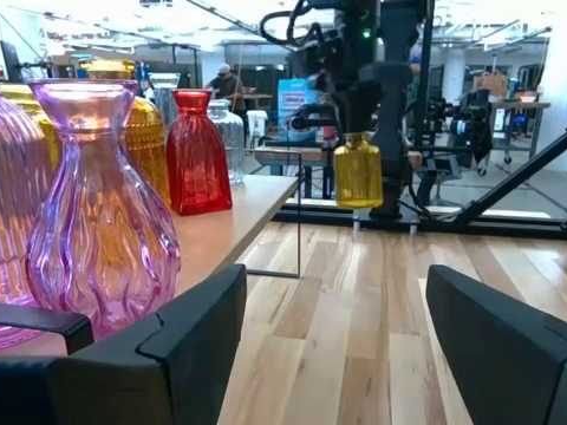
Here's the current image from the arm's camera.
Operator: When the yellow vase at (x=356, y=155) is pulled away from the pink vase at (x=104, y=246), which side of the yellow vase at (x=356, y=155) goes first, left or right?
Robot: right
Operator: Treating the image as a 2D array with row 0 at the bottom, is the yellow vase at (x=356, y=155) in a lower-numbered row than the pink vase at (x=104, y=246)?
Robot: no
Operator: To reach the pink vase at (x=104, y=246) from the image centre, should the gripper move towards or away from the image's right edge?
Robot: away from
Operator: If someone denied that the pink vase at (x=104, y=246) is farther from the camera than the yellow vase at (x=356, y=155), would they be right or wrong?
Robot: right
